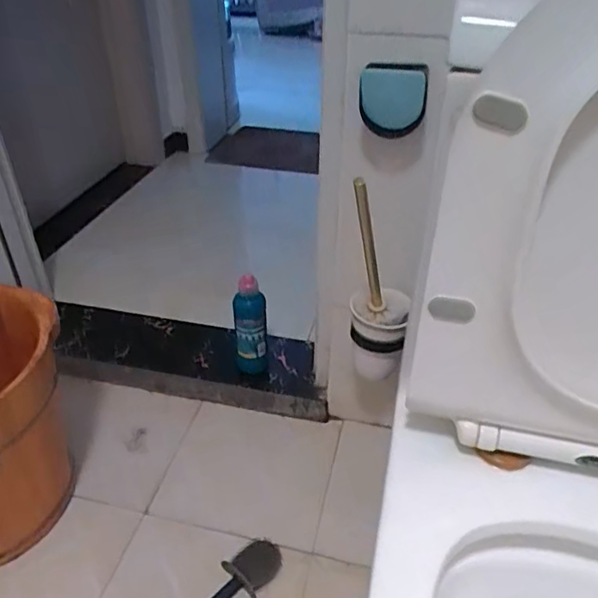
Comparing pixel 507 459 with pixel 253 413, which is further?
pixel 253 413

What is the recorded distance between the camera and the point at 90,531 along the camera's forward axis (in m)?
0.915

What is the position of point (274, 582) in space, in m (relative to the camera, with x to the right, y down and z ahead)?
(-0.038, 0.441, 0.861)

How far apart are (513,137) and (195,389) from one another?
33.38 inches

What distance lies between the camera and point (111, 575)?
2.797 feet

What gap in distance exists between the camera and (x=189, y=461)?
102.3 cm

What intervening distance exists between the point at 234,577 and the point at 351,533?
200mm

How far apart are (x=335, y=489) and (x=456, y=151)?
707 millimetres

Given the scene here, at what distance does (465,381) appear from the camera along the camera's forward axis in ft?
1.848

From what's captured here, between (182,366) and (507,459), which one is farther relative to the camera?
(182,366)

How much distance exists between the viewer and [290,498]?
97.6 cm

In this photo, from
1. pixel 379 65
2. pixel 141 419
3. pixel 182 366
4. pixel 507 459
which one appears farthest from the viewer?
pixel 182 366

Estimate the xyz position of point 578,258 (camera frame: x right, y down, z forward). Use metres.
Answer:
(0.236, -0.035, 0.467)

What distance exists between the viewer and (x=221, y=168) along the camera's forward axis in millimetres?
1936

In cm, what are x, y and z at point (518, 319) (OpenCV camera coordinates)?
(19.5, 1.8, 49.3)

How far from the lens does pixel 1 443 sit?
689 mm

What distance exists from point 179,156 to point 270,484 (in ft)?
4.477

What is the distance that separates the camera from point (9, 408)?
70.8 centimetres

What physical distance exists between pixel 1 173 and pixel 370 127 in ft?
2.327

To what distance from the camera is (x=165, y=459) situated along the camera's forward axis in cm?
102.3

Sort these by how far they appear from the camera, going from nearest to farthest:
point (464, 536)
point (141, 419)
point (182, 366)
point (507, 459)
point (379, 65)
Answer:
point (464, 536), point (507, 459), point (379, 65), point (141, 419), point (182, 366)

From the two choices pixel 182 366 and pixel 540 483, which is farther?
pixel 182 366

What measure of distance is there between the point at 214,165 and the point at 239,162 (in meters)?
0.086
